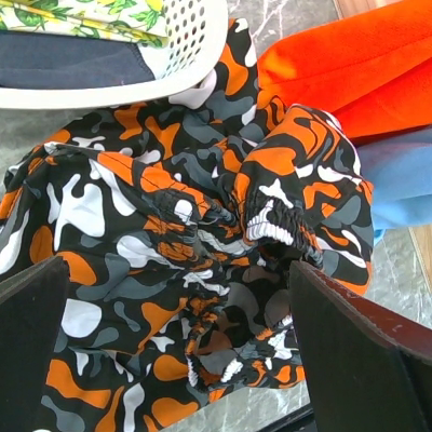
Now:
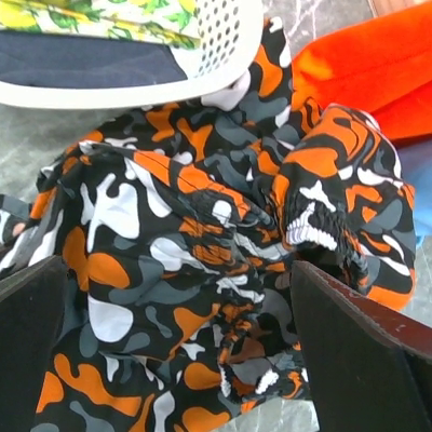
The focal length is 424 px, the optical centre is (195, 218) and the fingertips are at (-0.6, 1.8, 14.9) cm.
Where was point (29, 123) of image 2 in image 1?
out of view
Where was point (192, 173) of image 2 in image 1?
[155, 173]
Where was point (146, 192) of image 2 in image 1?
[110, 192]
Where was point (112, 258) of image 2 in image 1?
[79, 256]
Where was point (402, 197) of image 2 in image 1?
[360, 193]
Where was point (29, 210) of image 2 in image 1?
out of view
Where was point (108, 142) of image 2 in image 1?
[75, 141]
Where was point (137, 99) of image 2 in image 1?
[105, 99]
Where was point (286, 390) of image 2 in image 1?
[251, 378]
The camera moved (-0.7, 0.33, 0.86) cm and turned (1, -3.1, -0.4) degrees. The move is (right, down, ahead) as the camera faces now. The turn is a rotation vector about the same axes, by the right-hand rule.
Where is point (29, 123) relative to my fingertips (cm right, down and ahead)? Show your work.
Match in image 1: out of view, so can't triangulate
Depth ≈ 33.2 cm
Right of the camera = (x − centre x) × depth / focal length = (29 − 195) × 33.2 / 424 = -13.0 cm
Down from the camera = (y − centre y) × depth / focal length = (123 − 218) × 33.2 / 424 = -7.4 cm
From the fingertips = (right, down, depth) − fingertips = (-13.0, -7.4, 33.2) − (-0.6, 1.8, 14.9) = (-12.4, -9.2, 18.3) cm
Would the fingertips close on that exact spot? no
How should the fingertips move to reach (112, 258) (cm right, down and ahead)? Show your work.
Match in image 1: (79, 256)
Lens distortion: small
Without the rotation = (79, 256) rotated by (-1, 3.1, 0.4) degrees = (103, 262)
Parallax in x = 103 − 112 = -9 px, too small to triangulate
Depth ≈ 24.0 cm
Right of the camera = (x − centre x) × depth / focal length = (112 − 195) × 24.0 / 424 = -4.7 cm
Down from the camera = (y − centre y) × depth / focal length = (258 − 218) × 24.0 / 424 = 2.3 cm
From the fingertips = (right, down, depth) − fingertips = (-4.7, 2.3, 24.0) − (-0.6, 1.8, 14.9) = (-4.1, 0.5, 9.1) cm
Would the fingertips close on that exact spot? no
